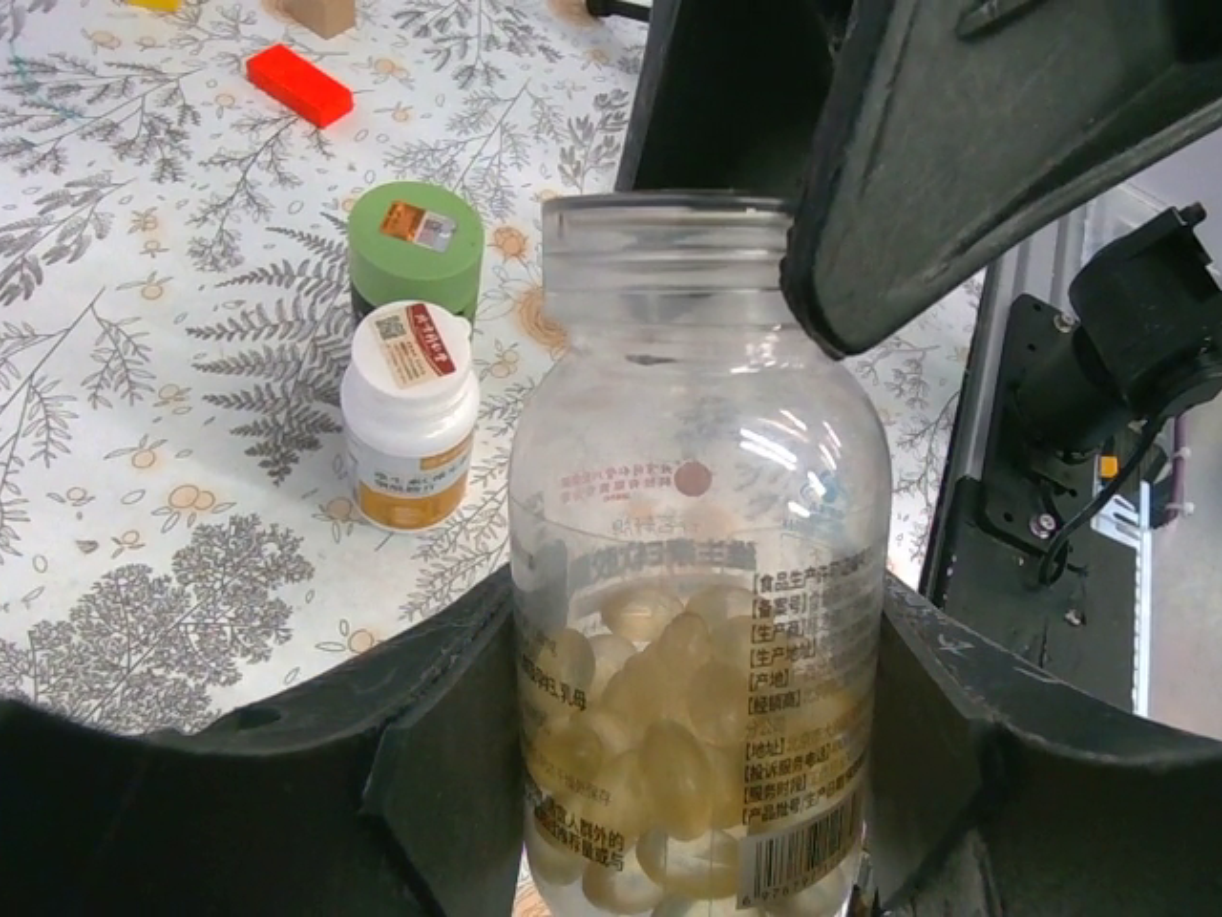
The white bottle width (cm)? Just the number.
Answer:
4.6
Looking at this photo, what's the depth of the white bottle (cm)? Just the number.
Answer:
27.6
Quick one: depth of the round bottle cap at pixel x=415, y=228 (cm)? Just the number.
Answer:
30.8
